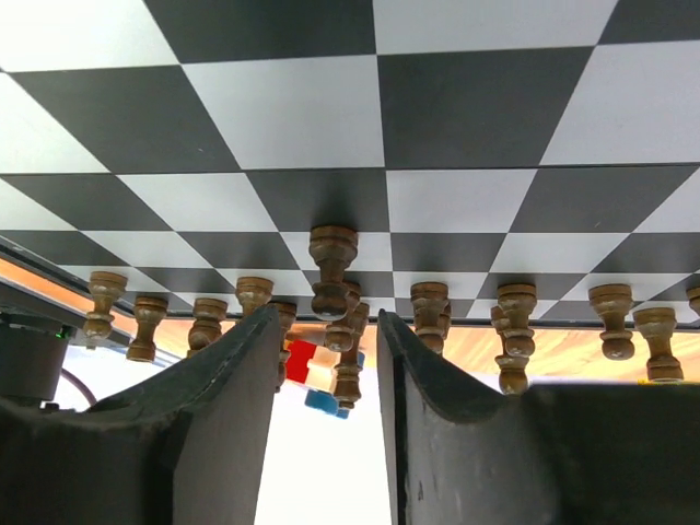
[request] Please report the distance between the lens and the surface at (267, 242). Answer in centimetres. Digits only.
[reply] 16.0
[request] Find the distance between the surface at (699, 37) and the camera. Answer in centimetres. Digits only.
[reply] 7.4
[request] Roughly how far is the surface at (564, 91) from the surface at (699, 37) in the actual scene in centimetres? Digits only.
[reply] 2.0
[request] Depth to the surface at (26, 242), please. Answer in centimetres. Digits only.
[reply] 17.4
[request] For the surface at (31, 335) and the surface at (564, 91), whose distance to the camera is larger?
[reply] surface at (31, 335)
